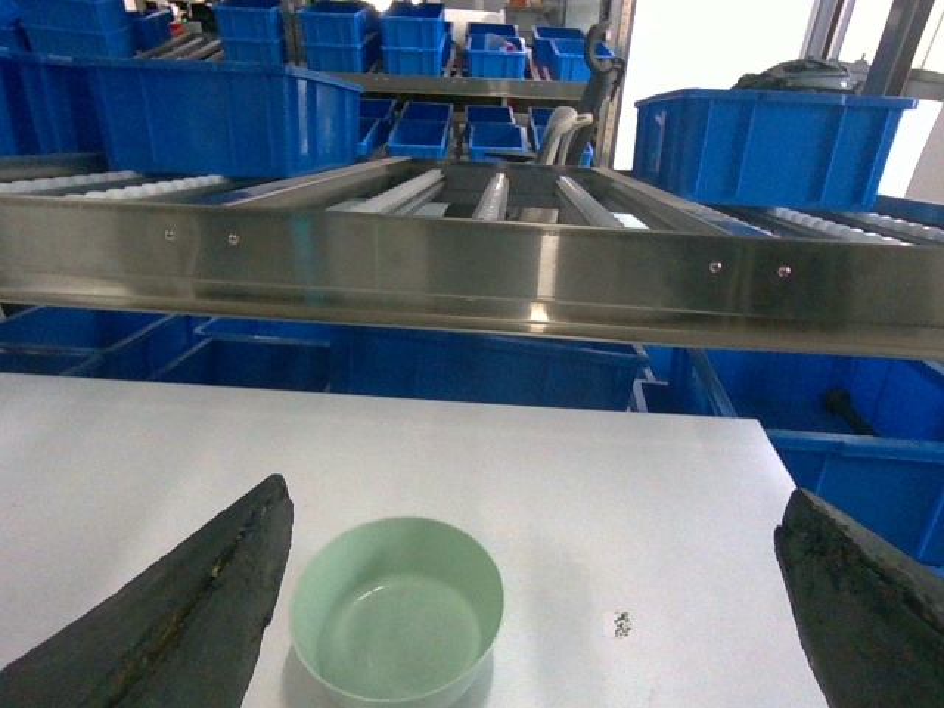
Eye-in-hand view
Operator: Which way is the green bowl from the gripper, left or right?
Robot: left
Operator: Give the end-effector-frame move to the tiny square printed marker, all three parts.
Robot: 3.0 inches to the right, 10.4 inches down, 6.7 inches forward
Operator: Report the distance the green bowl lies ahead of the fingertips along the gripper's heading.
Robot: 6.9 inches
